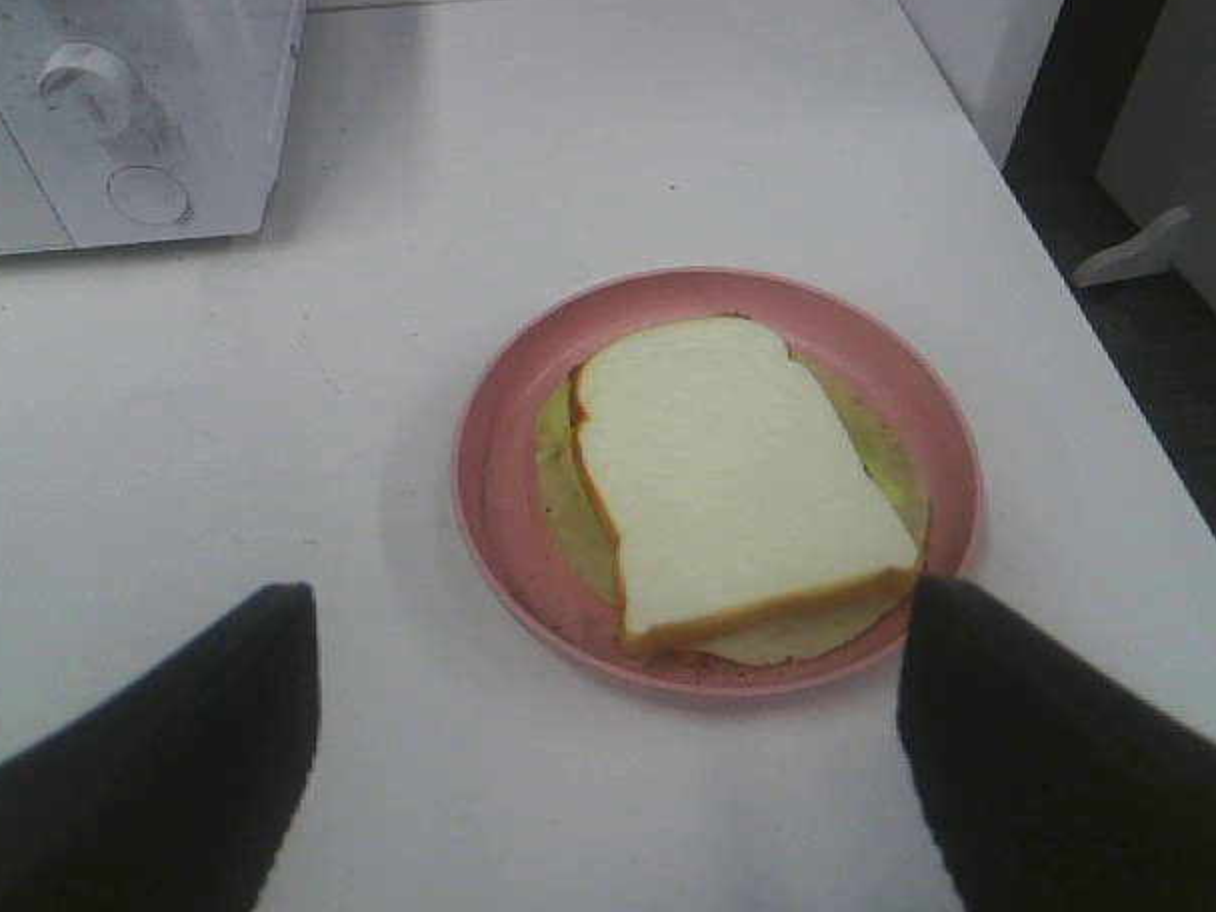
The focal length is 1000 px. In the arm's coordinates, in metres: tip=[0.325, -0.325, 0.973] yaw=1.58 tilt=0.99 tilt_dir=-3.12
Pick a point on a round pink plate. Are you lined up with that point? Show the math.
Round pink plate: pixel (507, 533)
Going straight down, the gripper lands: below the picture
Error right in the picture ≈ -0.038 m
Error up in the picture ≈ 0.145 m
Picture right, in the arm's axes = (cos(yaw), sin(yaw)) = (cos(1.58), sin(1.58)) = (-0.009, 1.000)
Picture up, in the arm's axes = (-sin(yaw), cos(yaw)) = (-1.000, -0.009)
Move = error right · picture right + error up · picture up = -0.038 · (-0.009, 1.000) + 0.145 · (-1.000, -0.009) = (-0.145, -0.039) m
Goal = tip + move = (0.325, -0.325) + (-0.145, -0.039) = (0.180, -0.364) m
Distance to move = √((-0.145)² + (-0.039)²) = 0.150 m
Lined up (within 0.02 m)? 0.150 ≥ 0.02, so no
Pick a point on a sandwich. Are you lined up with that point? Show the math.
Sandwich: pixel (739, 477)
Going straight down, the gripper lands: below the picture
Error right in the picture ≈ 0.052 m
Error up in the picture ≈ 0.146 m
Picture right, in the arm's axes = (cos(yaw), sin(yaw)) = (cos(1.58), sin(1.58)) = (-0.009, 1.000)
Picture up, in the arm's axes = (-sin(yaw), cos(yaw)) = (-1.000, -0.009)
Move = error right · picture right + error up · picture up = 0.052 · (-0.009, 1.000) + 0.146 · (-1.000, -0.009) = (-0.146, 0.051) m
Goal = tip + move = (0.325, -0.325) + (-0.146, 0.051) = (0.179, -0.274) m
Distance to move = √((-0.146)² + 0.051²) = 0.155 m
Lined up (within 0.02 m)? 0.155 ≥ 0.02, so no
